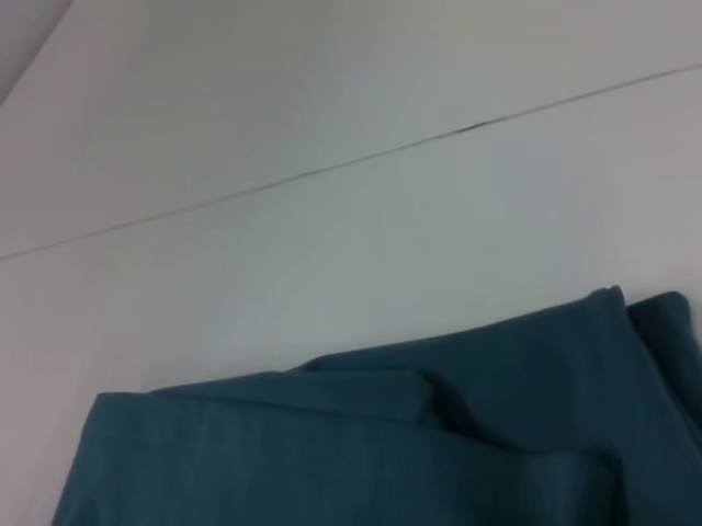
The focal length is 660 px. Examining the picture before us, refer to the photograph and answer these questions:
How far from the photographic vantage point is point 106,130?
24.87 inches

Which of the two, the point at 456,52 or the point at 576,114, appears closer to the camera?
the point at 576,114

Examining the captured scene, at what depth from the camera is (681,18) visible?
31.9 cm

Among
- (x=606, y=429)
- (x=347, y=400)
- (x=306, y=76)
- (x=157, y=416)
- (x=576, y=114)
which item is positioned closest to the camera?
(x=606, y=429)

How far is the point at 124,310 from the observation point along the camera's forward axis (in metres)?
0.43

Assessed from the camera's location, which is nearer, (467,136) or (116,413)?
(116,413)

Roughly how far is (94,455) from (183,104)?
0.36 metres

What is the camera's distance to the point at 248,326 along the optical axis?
35.8 cm

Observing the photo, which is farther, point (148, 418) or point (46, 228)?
point (46, 228)

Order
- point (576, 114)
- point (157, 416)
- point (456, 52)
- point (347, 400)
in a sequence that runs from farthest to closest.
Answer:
1. point (456, 52)
2. point (576, 114)
3. point (157, 416)
4. point (347, 400)

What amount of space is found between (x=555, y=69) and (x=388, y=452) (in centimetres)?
22.7

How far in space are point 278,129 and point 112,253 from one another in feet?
0.50

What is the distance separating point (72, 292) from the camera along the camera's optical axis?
48.4 cm

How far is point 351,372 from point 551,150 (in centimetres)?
14.9

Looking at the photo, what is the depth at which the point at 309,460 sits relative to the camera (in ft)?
0.74

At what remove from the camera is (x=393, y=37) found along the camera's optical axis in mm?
450

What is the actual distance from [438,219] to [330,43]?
0.746ft

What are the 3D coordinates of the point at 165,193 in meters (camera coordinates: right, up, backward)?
(-0.143, 0.054, -0.496)

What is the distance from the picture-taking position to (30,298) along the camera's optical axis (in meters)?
0.52

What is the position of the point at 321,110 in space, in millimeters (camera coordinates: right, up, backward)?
(-24, 104, -446)

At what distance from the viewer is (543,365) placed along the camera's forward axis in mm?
224

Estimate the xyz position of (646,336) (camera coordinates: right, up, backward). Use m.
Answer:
(0.097, -0.024, -0.225)

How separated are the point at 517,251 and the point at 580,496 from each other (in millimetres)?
124
